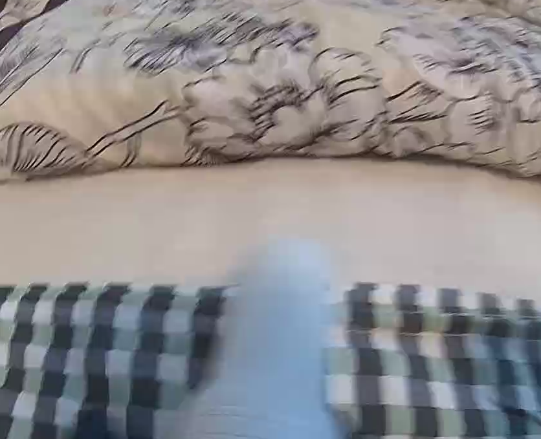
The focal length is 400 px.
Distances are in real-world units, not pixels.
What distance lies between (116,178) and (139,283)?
0.094 m

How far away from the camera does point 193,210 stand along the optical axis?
0.197 metres

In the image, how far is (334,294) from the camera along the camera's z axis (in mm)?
147

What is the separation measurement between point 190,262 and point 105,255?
42 millimetres

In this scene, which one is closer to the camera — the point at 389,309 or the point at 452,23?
the point at 389,309

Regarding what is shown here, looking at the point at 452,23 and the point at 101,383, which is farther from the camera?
the point at 452,23

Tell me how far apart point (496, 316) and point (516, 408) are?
0.039 metres

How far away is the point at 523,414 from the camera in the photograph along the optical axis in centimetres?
10.9

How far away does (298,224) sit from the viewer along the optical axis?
0.188 meters

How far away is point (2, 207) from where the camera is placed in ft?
0.691

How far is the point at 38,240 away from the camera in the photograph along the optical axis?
0.596 feet

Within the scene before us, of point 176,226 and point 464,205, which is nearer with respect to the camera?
point 176,226

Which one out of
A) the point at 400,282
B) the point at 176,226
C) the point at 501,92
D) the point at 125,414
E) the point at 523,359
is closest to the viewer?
the point at 125,414

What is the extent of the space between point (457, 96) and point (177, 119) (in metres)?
0.159

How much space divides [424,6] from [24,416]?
1.378 feet

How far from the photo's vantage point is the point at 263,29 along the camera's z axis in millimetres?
231

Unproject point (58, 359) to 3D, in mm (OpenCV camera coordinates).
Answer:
(-74, 47, 119)

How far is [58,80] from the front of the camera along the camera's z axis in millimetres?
213

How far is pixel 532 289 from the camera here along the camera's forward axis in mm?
160

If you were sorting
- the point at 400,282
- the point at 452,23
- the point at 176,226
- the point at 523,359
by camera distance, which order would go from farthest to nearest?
the point at 452,23 → the point at 176,226 → the point at 400,282 → the point at 523,359

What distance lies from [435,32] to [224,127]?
15.5 cm

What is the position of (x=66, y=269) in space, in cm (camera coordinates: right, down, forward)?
(-9.2, 2.0, 16.3)

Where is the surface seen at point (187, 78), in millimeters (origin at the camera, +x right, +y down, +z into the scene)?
(-42, -80, 209)
